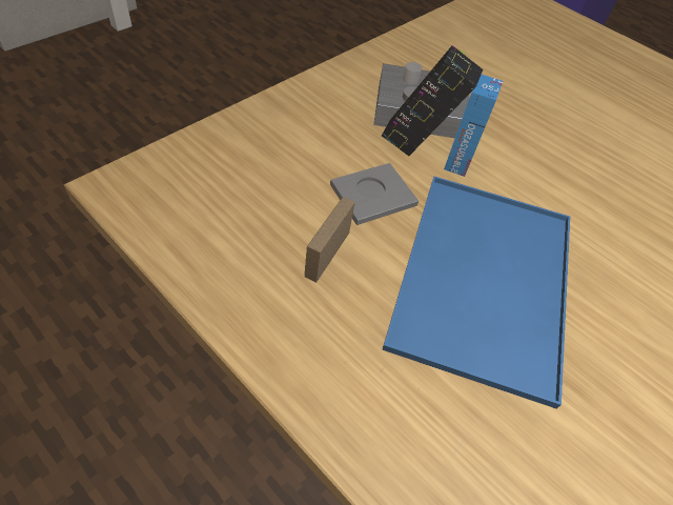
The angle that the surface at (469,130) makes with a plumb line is 0 deg.
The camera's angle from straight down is 38 deg.
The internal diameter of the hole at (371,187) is 37 millimetres.
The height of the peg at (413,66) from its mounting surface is 22 millimetres.
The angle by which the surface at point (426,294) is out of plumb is 90 deg.
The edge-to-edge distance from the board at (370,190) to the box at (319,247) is 17 millimetres.
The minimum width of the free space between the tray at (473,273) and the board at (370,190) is 9 millimetres.
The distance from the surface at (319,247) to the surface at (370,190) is 163 millimetres.
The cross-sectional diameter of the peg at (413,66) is 25 millimetres.
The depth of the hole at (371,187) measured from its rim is 5 millimetres.
